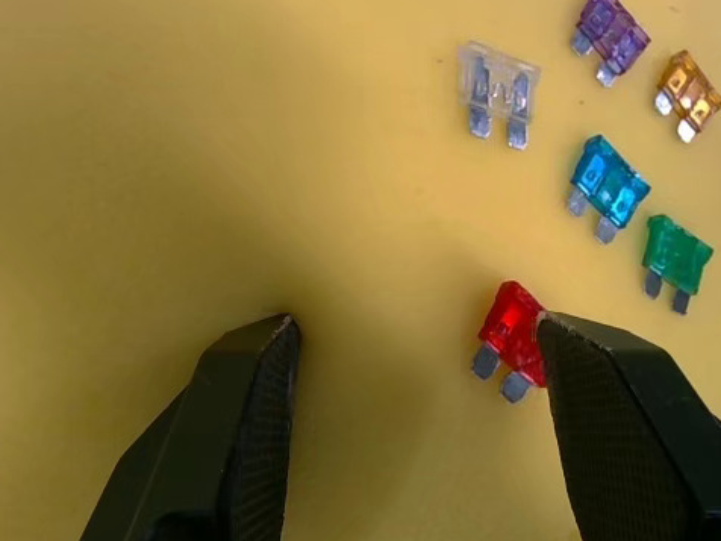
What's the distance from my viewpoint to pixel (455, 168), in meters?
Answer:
0.116 m
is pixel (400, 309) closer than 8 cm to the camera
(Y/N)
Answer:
N
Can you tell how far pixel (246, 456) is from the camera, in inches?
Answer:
2.5 in
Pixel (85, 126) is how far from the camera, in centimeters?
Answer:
8.7 cm
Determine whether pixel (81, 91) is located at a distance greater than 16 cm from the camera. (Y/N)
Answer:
N
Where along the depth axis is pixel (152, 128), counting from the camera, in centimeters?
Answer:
9.2 cm
